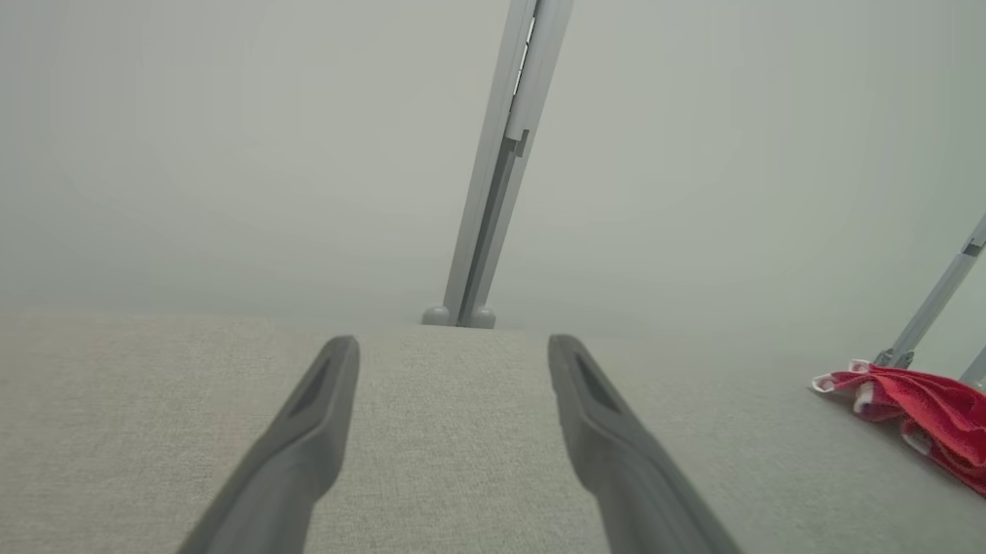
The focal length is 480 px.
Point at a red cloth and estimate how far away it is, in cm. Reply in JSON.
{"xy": [983, 440], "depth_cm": 31.5}
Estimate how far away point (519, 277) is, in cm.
71.5
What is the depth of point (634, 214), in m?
0.70
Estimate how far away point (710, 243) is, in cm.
75.3
